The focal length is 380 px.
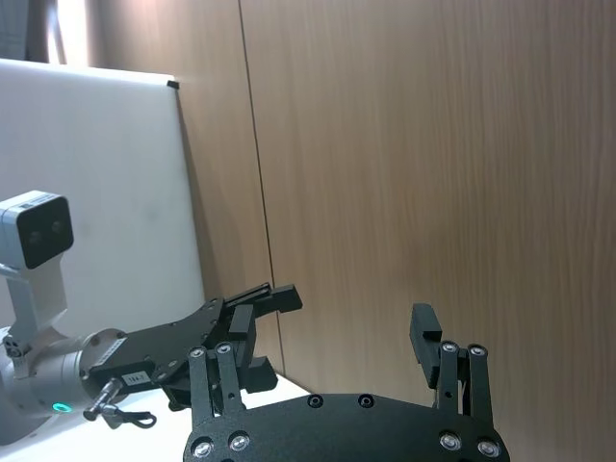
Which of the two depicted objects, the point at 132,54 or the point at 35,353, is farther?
the point at 132,54

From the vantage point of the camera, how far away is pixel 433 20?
15.32 inches

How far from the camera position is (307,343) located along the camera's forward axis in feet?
2.272

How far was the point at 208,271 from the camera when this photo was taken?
93.7 cm

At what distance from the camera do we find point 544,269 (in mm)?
356

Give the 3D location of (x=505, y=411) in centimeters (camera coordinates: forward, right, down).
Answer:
(41.3, 21.6, 19.9)

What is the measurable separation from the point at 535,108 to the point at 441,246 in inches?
6.78

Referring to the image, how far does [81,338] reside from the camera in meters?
0.286

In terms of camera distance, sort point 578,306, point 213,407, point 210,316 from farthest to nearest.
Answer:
point 578,306 → point 210,316 → point 213,407

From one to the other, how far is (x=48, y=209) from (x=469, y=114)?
1.228 feet

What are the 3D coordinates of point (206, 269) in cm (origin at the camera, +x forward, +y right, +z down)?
(94.5, -25.8, 9.5)

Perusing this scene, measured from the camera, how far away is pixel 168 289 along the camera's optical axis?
91.0cm

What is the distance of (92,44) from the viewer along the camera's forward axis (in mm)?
1468

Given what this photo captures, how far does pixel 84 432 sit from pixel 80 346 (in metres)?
0.479

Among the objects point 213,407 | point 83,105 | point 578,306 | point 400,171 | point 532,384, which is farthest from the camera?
point 83,105

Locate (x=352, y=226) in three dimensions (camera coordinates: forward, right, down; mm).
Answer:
(539, 61, -6)

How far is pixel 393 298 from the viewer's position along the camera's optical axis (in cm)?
51.1

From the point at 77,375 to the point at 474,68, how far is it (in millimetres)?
429

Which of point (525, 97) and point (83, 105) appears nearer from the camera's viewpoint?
point (525, 97)

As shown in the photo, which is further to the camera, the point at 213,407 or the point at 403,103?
the point at 403,103

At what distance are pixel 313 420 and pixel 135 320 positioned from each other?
0.863 m

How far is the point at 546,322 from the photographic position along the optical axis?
0.363 meters

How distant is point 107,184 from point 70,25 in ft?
4.594
